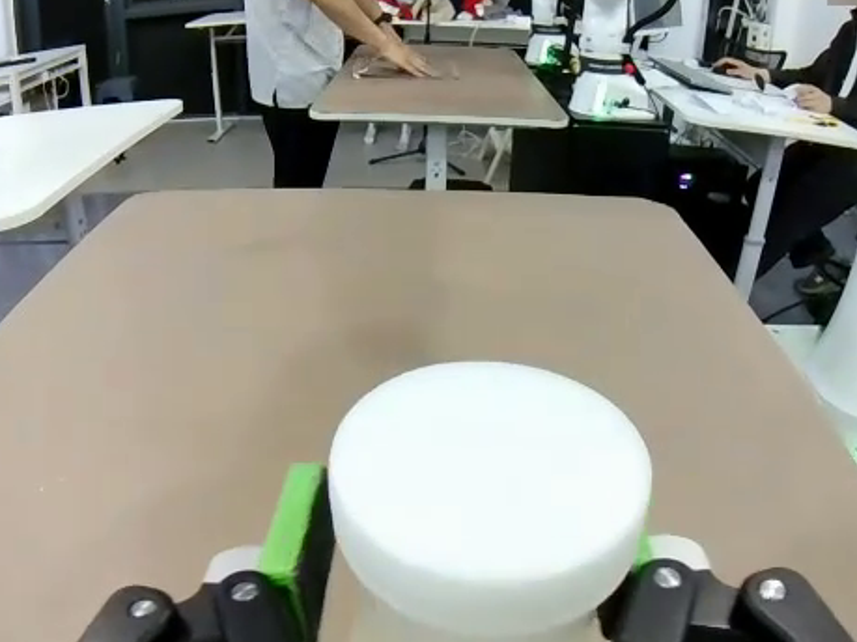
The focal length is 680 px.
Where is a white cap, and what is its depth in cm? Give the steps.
Pixel: (491, 482)
Edges: (331, 499), (648, 499)
Apparent size = 648 − 331 = 317 px
Actual size ≈ 4.7 cm
Depth = focal length × actual size / apparent size = 680 × 4.7 / 317 = 10.1 cm
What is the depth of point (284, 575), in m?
0.102
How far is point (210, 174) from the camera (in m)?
3.465
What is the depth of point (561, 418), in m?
0.107
